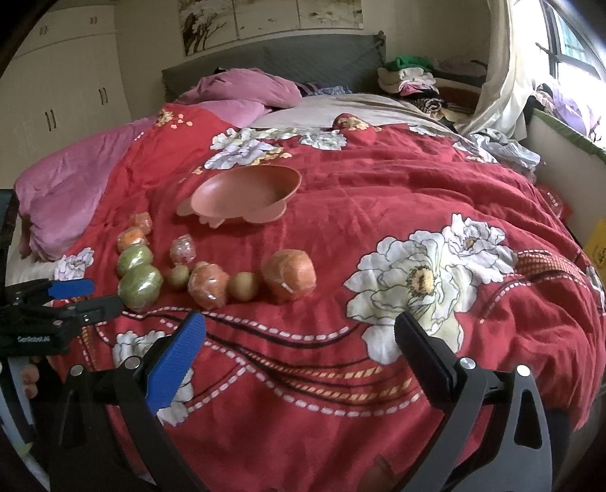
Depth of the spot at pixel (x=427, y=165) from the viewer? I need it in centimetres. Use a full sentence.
The range from the camera to the spot at pixel (x=427, y=165) is 30.0 cm.

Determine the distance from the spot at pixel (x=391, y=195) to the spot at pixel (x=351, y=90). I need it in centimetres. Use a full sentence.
The distance from the spot at pixel (x=391, y=195) to the spot at pixel (x=351, y=90) is 188.8 cm.

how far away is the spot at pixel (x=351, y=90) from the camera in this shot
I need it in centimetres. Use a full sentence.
The spot at pixel (x=351, y=90) lies at roughly 161.2 cm from the camera.

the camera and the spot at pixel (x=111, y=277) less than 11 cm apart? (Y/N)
N

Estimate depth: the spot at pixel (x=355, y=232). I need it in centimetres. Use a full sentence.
The spot at pixel (x=355, y=232) sits 21.4 cm from the camera.

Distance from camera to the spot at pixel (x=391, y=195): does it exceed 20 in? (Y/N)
N

